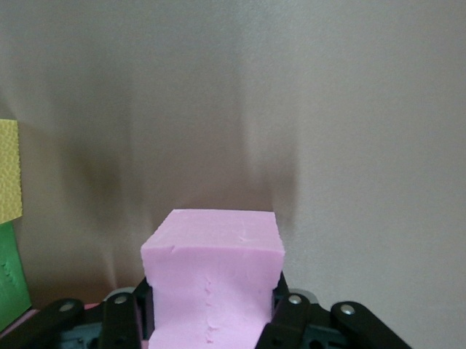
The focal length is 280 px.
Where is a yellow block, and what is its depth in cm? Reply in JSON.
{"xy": [10, 179], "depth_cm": 16.5}
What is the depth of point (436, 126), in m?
0.167
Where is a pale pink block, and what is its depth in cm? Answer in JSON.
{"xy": [212, 262], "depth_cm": 12.8}
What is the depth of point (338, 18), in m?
0.158
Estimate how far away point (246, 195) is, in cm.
17.4
